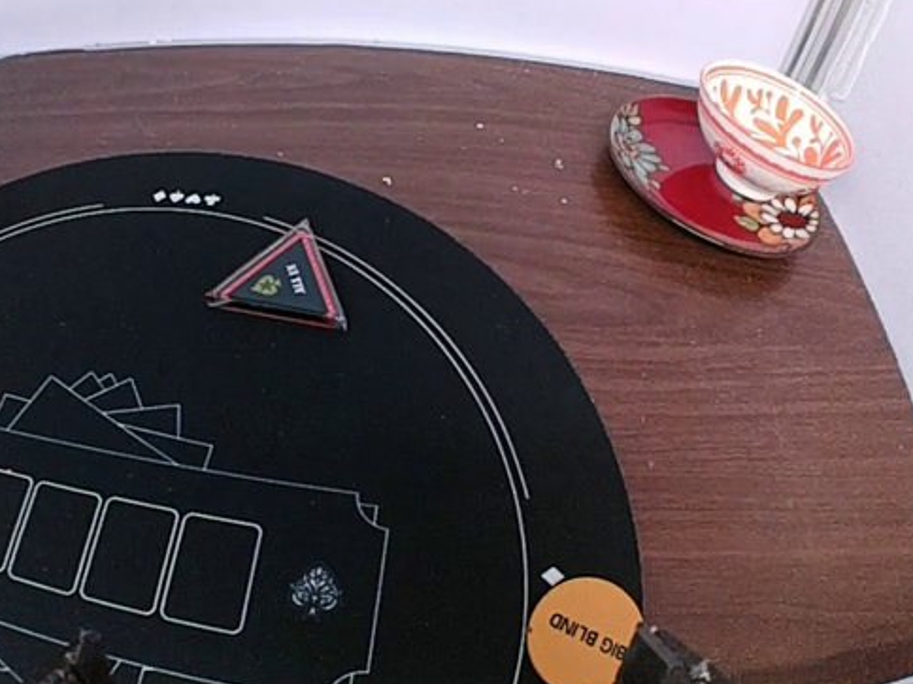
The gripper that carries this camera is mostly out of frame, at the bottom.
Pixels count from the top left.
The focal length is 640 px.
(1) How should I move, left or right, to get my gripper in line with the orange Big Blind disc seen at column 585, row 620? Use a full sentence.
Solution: The orange Big Blind disc seen at column 585, row 620 is positioned to the gripper's right.
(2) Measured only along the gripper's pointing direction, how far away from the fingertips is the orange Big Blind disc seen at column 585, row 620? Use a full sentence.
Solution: Projected onto the approach axis, the distance from the fingertips to the orange Big Blind disc seen at column 585, row 620 comes to 9.7 centimeters.
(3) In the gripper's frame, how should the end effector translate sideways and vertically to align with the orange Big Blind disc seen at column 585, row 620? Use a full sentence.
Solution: The sideways and vertical offset from the gripper's axis to the orange Big Blind disc seen at column 585, row 620 is 8.5 centimeters right and 10.3 centimeters down.
